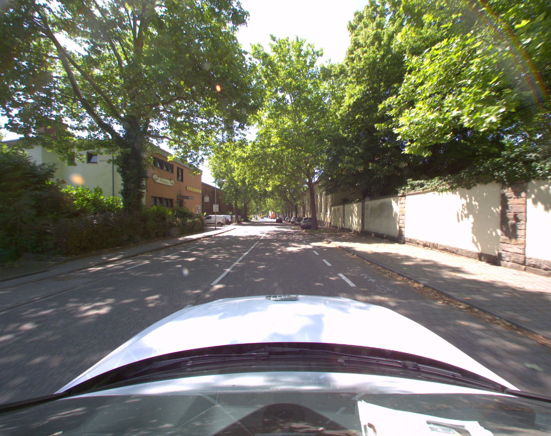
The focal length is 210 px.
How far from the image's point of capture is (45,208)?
899 cm

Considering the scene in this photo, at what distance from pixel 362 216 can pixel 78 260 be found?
55.3 ft

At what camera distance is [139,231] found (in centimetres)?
1099

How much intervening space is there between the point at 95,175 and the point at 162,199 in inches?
196

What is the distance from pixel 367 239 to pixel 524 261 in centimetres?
745

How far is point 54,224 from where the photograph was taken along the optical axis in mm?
7165

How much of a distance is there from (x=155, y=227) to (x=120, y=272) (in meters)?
7.24

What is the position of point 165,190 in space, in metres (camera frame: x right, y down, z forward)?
(-10.81, -2.45, 19.62)

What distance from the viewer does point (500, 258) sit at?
578 centimetres

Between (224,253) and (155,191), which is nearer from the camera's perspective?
(224,253)

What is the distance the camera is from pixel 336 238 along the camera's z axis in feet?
44.5

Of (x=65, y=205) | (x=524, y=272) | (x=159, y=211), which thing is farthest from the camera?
(x=159, y=211)

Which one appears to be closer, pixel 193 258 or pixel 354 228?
pixel 193 258

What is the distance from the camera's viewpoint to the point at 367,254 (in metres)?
7.77

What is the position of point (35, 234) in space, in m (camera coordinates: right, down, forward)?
(-9.04, 0.63, 7.63)

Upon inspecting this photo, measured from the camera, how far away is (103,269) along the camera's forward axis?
20.4ft

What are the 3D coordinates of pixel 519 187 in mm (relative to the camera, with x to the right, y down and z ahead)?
(6174, -752, 5311)

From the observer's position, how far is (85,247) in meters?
8.27

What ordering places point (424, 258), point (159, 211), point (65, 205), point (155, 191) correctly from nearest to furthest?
point (424, 258), point (65, 205), point (159, 211), point (155, 191)

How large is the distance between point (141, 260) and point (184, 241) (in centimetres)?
509

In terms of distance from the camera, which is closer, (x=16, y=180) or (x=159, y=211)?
(x=16, y=180)

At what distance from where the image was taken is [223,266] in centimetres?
646

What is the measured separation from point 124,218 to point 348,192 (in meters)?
25.0
